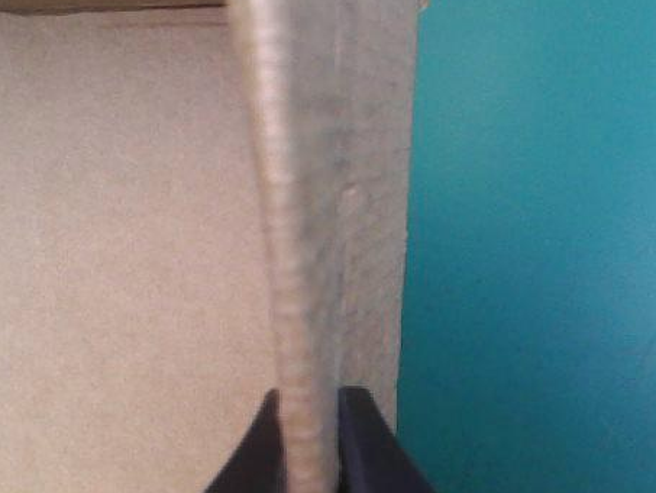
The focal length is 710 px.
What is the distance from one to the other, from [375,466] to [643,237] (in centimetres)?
31.7

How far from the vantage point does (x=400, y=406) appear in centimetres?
40.7

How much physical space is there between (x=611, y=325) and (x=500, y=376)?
6.2cm

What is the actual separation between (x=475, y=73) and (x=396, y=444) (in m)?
0.384

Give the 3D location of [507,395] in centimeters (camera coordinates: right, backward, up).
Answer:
(9.4, -37.9, -7.8)

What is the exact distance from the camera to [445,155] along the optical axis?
44.3cm

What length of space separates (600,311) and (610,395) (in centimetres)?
4.2

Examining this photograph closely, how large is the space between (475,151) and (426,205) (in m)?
0.043

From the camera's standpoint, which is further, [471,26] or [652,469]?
[471,26]

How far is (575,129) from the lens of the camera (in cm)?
40.4

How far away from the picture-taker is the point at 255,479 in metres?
0.088

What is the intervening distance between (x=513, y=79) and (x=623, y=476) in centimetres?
22.9

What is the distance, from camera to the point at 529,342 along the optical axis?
14.98 inches

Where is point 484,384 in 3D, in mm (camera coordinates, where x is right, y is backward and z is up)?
(84, -386, -74)

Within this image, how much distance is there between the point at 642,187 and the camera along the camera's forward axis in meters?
0.375

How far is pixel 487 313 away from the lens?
1.306 ft

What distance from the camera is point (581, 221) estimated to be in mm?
386

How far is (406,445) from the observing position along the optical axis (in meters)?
0.399

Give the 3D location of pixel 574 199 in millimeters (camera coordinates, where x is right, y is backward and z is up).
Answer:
(133, -392, 25)
